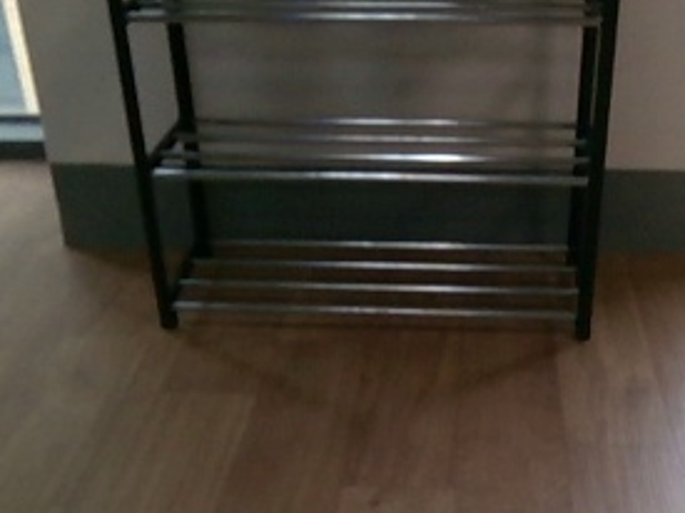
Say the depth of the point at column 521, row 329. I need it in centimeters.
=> 117.9 cm
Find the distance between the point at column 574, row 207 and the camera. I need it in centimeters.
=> 130.9 cm
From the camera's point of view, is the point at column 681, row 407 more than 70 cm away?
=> yes
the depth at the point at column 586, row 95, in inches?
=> 49.7 in
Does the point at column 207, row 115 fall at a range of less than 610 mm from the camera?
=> no
